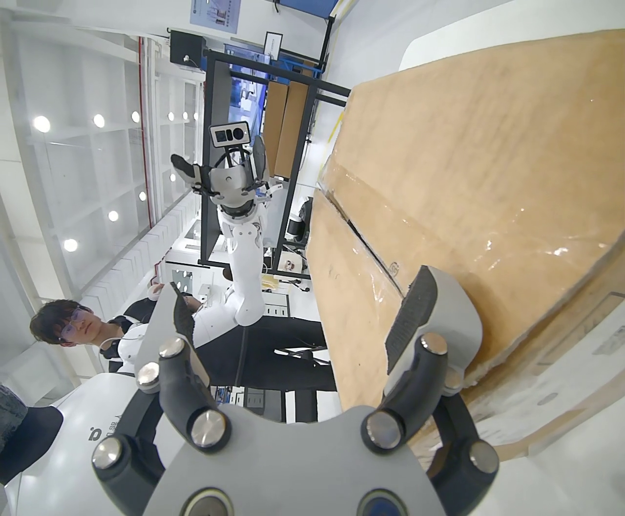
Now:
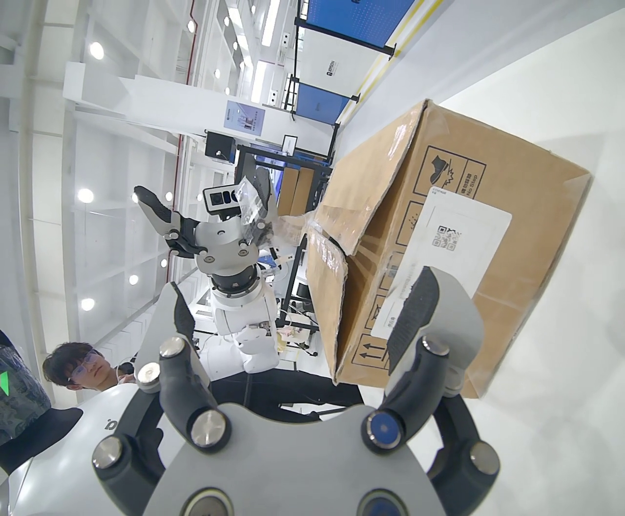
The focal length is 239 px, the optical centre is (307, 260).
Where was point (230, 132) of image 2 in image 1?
[198, 29]
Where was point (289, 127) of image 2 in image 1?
[271, 20]
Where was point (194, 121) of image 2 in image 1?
[154, 18]
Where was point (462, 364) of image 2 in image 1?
on the gripper
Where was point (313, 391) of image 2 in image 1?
[307, 336]
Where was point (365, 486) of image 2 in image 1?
on the gripper
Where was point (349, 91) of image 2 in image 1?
out of view
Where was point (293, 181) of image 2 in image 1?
[280, 100]
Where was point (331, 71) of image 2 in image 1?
out of view
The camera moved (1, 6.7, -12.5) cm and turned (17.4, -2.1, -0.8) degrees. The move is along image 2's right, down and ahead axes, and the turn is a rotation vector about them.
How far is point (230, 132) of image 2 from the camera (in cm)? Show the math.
Match in image 1: (198, 29)
Lens distortion: too large to triangulate
Depth: about 436.2 cm
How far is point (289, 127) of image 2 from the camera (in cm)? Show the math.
Match in image 1: (271, 20)
Lens distortion: too large to triangulate
Depth: about 443.3 cm
